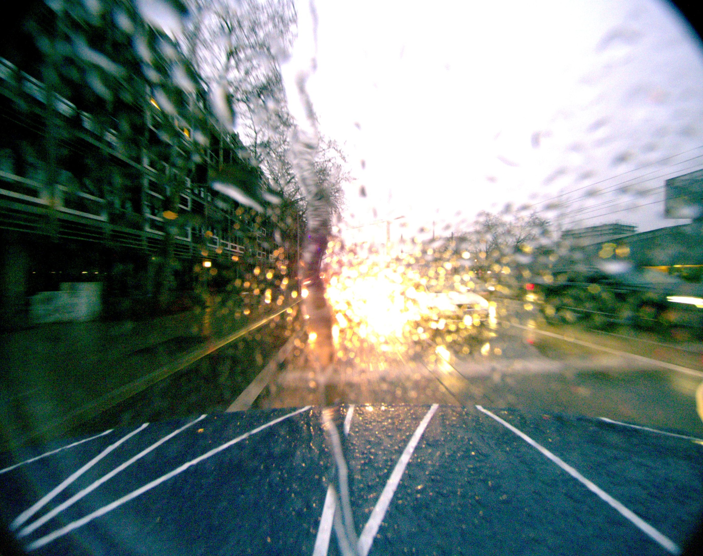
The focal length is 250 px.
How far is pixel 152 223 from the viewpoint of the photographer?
58.0 feet

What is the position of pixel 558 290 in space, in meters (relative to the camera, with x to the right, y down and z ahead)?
(6.82, 0.33, 8.18)

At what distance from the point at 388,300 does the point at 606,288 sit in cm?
1294

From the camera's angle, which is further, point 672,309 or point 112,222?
point 112,222

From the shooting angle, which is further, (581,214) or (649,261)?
(649,261)

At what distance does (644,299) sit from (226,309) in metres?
15.1

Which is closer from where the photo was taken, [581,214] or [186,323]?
[186,323]

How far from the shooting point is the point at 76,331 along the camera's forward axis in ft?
24.6

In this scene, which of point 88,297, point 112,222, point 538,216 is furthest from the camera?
point 538,216

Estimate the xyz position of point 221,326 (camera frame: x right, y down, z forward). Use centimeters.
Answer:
(-435, 152, 818)

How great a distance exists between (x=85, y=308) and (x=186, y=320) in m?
2.83

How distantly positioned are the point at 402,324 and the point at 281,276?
177 feet

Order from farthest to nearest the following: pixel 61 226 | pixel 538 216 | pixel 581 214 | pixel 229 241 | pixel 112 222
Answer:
pixel 538 216
pixel 229 241
pixel 112 222
pixel 581 214
pixel 61 226

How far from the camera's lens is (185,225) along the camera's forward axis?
843 inches

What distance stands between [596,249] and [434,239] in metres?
33.7

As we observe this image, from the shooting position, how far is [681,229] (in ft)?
98.2

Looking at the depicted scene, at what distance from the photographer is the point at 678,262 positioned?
3028 centimetres

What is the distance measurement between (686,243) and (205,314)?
50315 mm

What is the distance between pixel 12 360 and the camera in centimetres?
488

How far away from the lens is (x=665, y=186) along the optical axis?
103ft

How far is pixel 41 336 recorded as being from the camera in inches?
264

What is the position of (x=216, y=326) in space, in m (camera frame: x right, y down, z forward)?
(-4.57, 1.52, 8.24)

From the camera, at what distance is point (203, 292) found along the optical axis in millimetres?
23085
